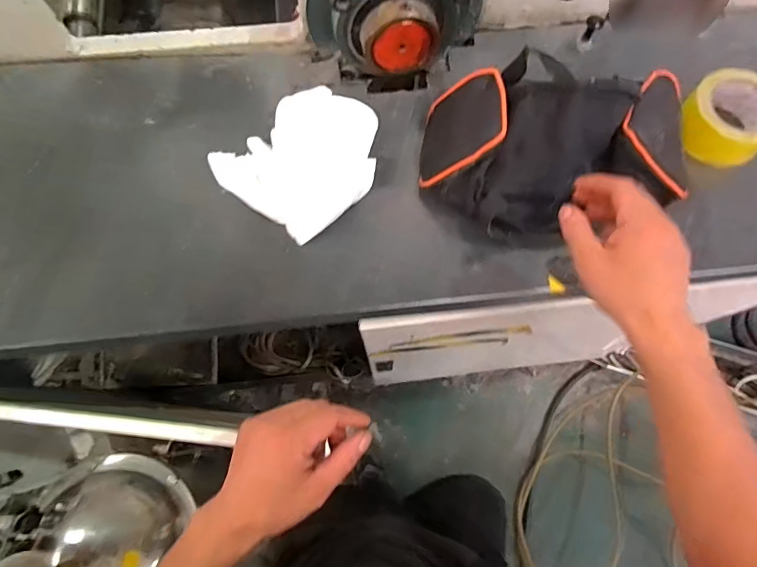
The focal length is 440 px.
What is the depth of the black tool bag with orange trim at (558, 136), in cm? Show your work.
Edge pixels: (418, 159), (684, 159)
True size ≈ 31.3 cm
Apparent size = 684 − 418 = 266 px
Depth = focal length × true size ÷ apparent size = 440 × 31.3 ÷ 266 = 51.8 cm
